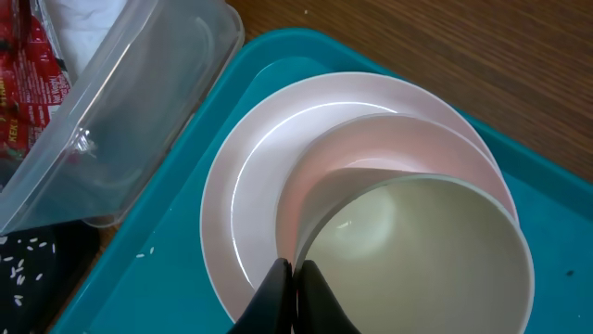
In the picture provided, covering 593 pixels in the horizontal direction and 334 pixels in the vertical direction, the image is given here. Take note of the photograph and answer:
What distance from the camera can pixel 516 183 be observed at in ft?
0.638

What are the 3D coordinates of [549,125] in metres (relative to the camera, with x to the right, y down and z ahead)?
(0.171, -0.027, 0.198)

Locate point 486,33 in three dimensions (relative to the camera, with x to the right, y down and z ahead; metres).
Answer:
(0.137, -0.094, 0.211)

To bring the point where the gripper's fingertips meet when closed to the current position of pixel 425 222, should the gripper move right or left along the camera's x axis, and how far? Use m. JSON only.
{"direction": "right", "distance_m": 0.055}

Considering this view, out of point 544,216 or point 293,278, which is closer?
point 293,278

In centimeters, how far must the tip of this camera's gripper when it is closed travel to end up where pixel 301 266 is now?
1.0

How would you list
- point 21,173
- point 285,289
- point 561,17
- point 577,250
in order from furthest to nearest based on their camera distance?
point 561,17
point 577,250
point 21,173
point 285,289

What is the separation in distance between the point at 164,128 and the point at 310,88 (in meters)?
0.112

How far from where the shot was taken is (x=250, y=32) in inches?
9.04

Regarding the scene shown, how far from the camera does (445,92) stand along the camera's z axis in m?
0.209

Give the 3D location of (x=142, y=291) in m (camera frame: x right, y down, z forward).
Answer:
(-0.109, 0.090, 0.213)

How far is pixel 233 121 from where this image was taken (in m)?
0.219

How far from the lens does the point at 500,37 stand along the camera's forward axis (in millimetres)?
209

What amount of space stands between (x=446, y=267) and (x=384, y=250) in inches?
1.08

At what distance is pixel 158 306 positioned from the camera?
211mm

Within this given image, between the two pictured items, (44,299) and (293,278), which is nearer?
(293,278)

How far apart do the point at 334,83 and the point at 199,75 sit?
10.1 cm

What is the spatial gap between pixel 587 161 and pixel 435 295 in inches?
6.47

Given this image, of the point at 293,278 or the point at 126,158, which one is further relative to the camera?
the point at 126,158

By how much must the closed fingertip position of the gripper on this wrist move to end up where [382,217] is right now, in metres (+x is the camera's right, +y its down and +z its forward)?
(0.041, -0.011, 0.045)

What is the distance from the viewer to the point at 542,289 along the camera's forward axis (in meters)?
0.184

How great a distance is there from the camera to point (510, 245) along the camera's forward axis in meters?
0.099

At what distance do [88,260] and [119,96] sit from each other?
4.81 inches

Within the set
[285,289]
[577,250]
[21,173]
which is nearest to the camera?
[285,289]

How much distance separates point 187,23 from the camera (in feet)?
0.713

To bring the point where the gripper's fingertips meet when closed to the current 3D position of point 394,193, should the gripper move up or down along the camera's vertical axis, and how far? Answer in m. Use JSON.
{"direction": "up", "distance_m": 0.023}

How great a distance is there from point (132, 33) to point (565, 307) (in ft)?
0.909
